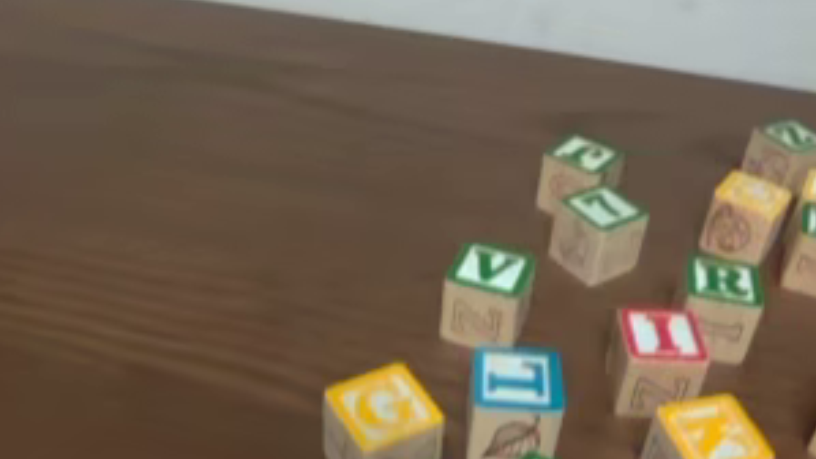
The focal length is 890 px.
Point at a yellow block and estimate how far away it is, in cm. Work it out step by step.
Pixel: (383, 405)
Edges: (342, 422), (423, 390)
Size in pixels = √((423 - 342)² + (422 - 390)²) = 87 px
Real size ≈ 2.9 cm
Depth = focal length × real size / size in pixels = 890 × 2.9 / 87 = 29.7 cm
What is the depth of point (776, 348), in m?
0.372
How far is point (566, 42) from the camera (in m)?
0.590
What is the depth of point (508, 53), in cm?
58.2
